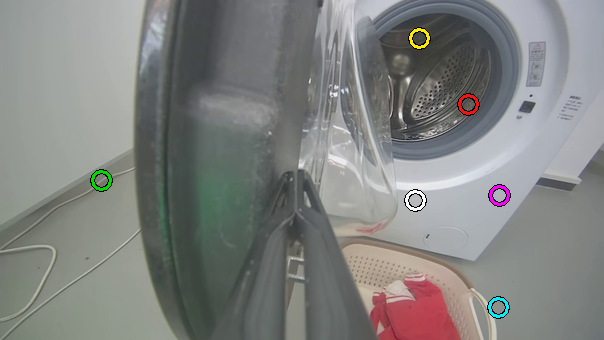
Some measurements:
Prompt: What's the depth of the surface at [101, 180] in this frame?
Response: Approximately 36.5 inches

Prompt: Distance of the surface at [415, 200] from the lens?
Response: Approximately 24.0 inches

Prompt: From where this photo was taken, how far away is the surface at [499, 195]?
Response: Approximately 21.4 inches

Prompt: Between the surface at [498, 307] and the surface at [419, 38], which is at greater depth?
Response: The surface at [419, 38]

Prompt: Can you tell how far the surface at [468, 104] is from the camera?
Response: Approximately 20.3 inches

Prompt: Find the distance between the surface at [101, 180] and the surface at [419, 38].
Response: Approximately 51.7 inches

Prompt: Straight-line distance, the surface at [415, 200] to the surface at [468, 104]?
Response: Approximately 10.3 inches

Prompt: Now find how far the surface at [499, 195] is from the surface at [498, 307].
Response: Approximately 12.4 inches

